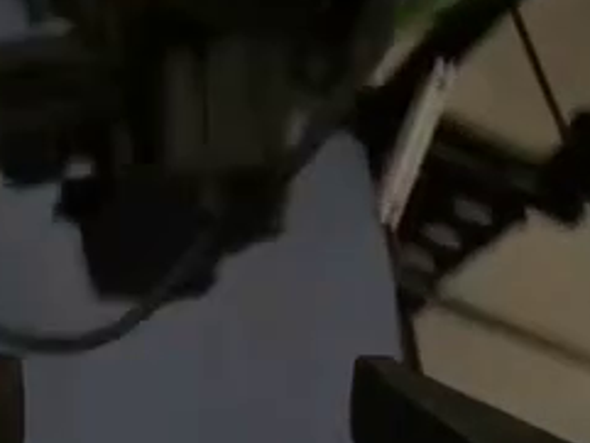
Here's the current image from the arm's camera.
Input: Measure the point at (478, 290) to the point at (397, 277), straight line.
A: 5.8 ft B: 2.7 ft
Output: A: 5.8 ft
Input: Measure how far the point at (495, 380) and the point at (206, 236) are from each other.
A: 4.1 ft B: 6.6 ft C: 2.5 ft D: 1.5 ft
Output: B: 6.6 ft
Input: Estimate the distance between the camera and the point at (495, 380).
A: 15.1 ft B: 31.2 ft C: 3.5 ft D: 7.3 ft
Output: D: 7.3 ft
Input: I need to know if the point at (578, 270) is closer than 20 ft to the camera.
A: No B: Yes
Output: B: Yes
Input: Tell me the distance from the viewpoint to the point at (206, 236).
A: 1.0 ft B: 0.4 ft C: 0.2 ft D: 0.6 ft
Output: A: 1.0 ft
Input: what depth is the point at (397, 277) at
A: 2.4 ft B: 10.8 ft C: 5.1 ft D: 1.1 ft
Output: A: 2.4 ft
